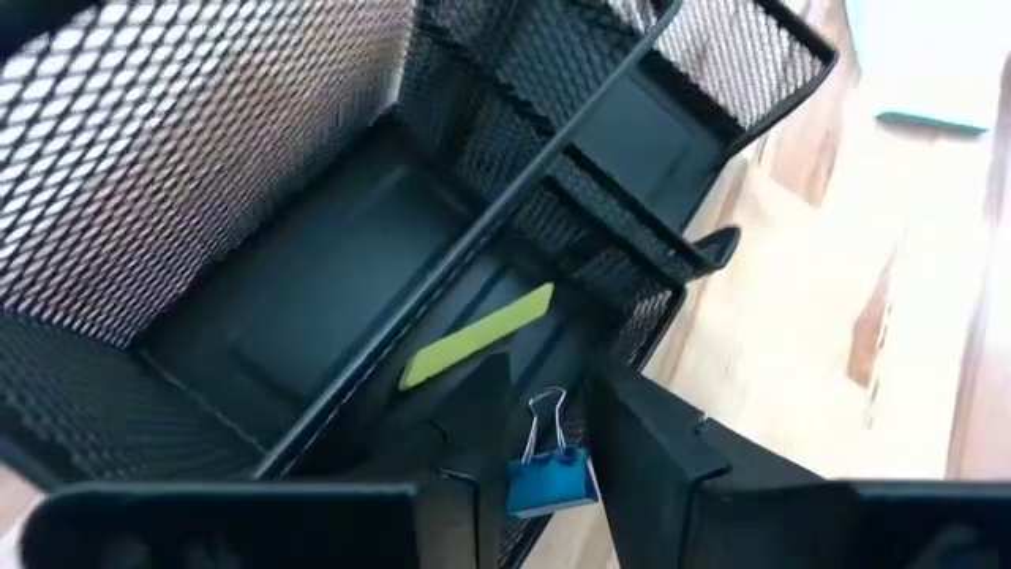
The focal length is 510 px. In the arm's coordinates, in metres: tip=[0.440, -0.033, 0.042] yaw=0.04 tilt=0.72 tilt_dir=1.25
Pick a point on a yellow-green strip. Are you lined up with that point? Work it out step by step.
Yellow-green strip: pixel (473, 335)
Spot straight below the gripper: (491, 402)
Error right in the picture: about -0.008 m
Error up in the picture: about 0.018 m
Picture right, in the arm's axes = (cos(yaw), sin(yaw)) = (cos(0.04), sin(0.04)) = (0.999, 0.040)
Picture up, in the arm's axes = (-sin(yaw), cos(yaw)) = (-0.040, 0.999)
Move = error right * picture right + error up * picture up = -0.008 * (0.999, 0.040) + 0.018 * (-0.040, 0.999) = (-0.009, 0.018) m
Goal = tip + move = (0.440, -0.033) + (-0.009, 0.018) = (0.431, -0.015) m
Distance to move = sqrt((-0.009)^2 + 0.018^2) = 0.02012 m
Lined up (within 0.02 m)? 0.02012 >= 0.02, so no
